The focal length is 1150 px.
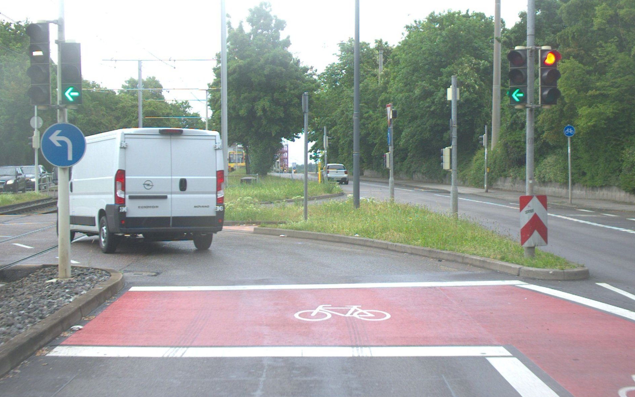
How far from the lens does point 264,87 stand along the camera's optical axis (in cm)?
7157

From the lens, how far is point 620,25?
4772 centimetres

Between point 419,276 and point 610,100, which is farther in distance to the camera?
point 610,100

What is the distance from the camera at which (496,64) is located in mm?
72885

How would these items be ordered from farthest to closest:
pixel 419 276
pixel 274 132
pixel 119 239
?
pixel 274 132 → pixel 119 239 → pixel 419 276

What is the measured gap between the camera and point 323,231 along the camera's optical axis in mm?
23485

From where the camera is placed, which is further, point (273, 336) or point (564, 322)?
point (564, 322)

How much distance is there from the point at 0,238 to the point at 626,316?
16.2m

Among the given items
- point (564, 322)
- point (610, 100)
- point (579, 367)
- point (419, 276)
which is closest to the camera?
point (579, 367)

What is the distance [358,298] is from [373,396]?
19.4ft

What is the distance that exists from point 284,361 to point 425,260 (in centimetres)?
935

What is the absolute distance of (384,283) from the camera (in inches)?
590

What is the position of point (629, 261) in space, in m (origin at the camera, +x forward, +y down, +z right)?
(18.92, 1.02, 5.15)

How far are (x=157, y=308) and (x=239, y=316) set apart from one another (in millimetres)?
1091

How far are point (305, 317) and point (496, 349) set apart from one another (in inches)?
106

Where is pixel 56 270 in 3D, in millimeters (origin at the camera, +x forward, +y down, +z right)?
(17500, 1088, -3980)

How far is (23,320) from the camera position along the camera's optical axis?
10.6m

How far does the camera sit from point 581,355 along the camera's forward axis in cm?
953

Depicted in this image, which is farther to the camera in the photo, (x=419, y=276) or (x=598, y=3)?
(x=598, y=3)

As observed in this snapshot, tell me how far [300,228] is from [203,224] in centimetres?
473

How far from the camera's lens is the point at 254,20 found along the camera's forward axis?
74.2 meters

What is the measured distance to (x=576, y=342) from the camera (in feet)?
33.7

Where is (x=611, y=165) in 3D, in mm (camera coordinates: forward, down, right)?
(45856, -1330, 11753)
